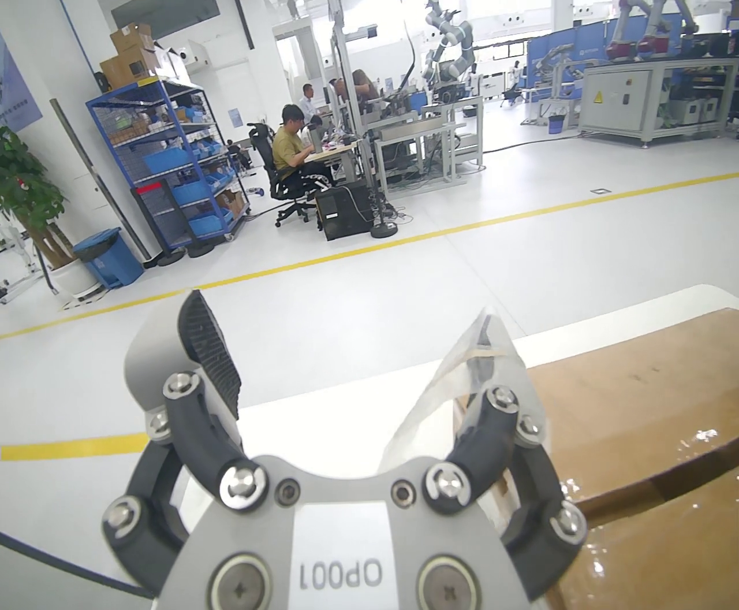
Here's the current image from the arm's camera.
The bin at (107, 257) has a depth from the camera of 2.6 m.
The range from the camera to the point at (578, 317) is 1.3 m.
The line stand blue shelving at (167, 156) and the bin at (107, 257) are 1.2 m apart.
